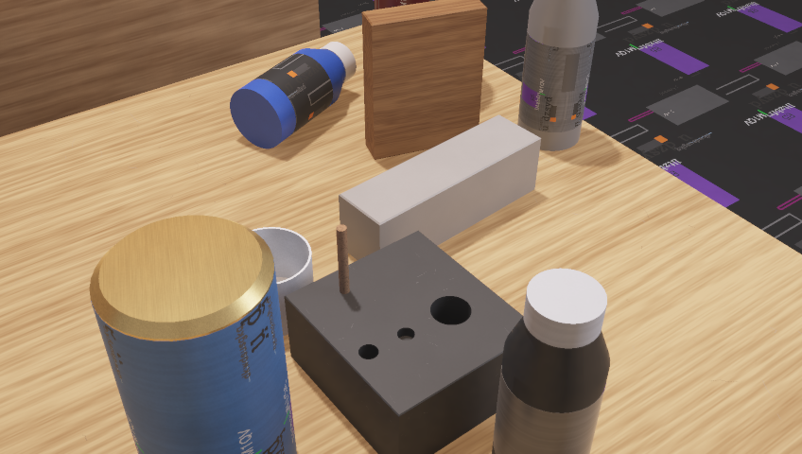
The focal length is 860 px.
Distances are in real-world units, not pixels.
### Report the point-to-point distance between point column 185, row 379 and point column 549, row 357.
approximately 0.13 metres

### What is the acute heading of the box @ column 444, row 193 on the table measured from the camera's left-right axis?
approximately 41 degrees

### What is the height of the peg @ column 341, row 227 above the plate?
approximately 0.04 metres

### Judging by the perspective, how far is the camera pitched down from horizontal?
approximately 39 degrees

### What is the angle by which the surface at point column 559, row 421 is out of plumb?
approximately 0 degrees

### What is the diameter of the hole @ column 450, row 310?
approximately 0.02 metres

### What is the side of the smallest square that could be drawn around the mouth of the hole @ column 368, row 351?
approximately 0.01 metres

